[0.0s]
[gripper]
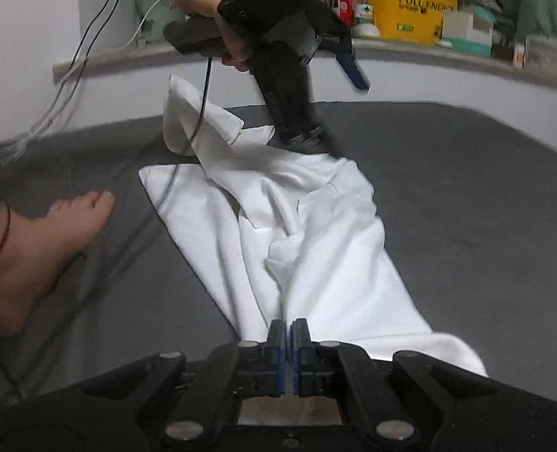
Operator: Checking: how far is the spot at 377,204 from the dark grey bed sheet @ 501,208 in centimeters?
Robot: 15.7 cm.
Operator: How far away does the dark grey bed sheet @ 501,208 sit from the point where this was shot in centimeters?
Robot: 36.3 cm.
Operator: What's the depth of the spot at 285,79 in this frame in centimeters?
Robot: 21.8 cm.
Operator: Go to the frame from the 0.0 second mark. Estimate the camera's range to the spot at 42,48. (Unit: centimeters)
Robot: 58.1 cm.
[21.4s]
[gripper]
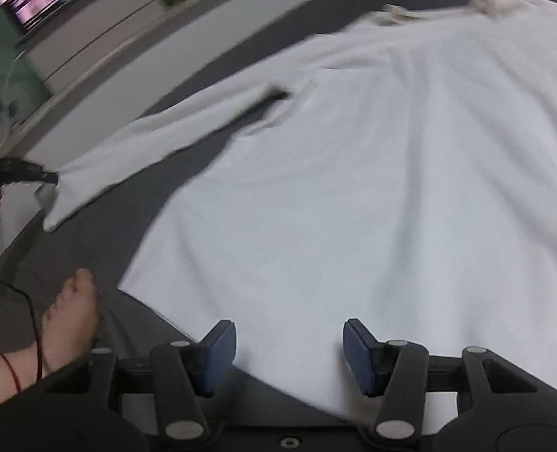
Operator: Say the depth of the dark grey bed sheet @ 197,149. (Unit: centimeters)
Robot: 40.0 cm.
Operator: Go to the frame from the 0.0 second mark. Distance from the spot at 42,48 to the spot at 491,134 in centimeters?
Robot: 95.5 cm.
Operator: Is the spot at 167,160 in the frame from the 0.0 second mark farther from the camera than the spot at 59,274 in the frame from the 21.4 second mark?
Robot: Yep.
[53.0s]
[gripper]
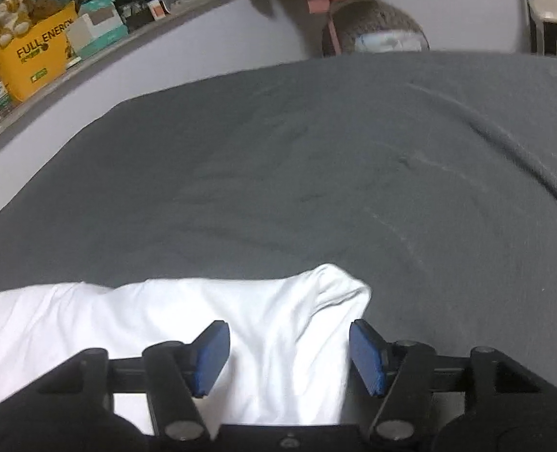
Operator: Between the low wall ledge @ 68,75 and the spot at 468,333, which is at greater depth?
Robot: The low wall ledge @ 68,75.
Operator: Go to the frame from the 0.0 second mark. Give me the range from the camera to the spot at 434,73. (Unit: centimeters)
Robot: 80.3 cm.
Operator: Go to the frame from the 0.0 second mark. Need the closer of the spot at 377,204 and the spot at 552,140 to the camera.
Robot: The spot at 377,204.
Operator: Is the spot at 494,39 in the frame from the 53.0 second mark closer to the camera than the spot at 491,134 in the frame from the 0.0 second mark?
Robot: Nope.
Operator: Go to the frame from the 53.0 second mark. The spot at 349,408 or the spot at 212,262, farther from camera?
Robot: The spot at 212,262.
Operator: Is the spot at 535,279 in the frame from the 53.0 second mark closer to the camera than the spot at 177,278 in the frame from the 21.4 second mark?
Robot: Yep.
